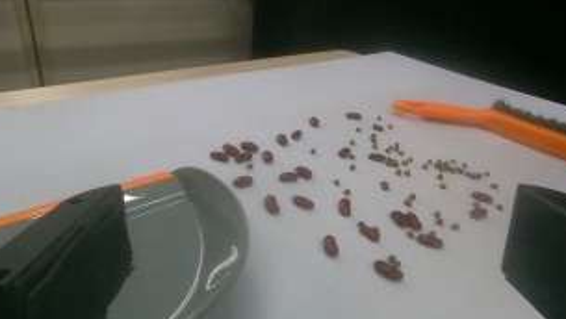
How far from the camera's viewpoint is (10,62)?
1254 mm

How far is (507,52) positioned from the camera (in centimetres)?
90.2

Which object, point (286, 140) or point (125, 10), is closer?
point (286, 140)

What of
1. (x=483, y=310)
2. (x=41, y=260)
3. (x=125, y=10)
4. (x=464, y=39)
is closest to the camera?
(x=41, y=260)

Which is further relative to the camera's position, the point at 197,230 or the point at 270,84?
the point at 270,84

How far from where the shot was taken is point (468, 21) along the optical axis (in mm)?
982

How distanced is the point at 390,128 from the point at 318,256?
22.4 cm

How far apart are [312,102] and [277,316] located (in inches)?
11.95

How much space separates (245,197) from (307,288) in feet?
0.290

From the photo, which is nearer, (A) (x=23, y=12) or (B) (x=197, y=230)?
(B) (x=197, y=230)

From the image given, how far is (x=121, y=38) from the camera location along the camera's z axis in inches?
58.26

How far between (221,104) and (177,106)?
0.151ft

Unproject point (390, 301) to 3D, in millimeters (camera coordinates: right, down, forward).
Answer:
(57, 75, 211)

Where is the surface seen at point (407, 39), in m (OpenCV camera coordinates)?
(0.353, -0.340, 1.163)

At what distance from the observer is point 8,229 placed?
0.709ft

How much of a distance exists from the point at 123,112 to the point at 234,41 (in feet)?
4.837

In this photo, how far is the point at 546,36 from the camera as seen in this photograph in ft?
2.739

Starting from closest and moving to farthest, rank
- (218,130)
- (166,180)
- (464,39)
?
1. (166,180)
2. (218,130)
3. (464,39)

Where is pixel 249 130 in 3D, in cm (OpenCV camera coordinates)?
(-3.1, -2.7, 37.8)

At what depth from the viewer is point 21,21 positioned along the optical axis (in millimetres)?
1239

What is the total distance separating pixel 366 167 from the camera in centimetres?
33.8

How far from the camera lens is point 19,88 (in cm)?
130.5

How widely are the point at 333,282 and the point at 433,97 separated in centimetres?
38.7
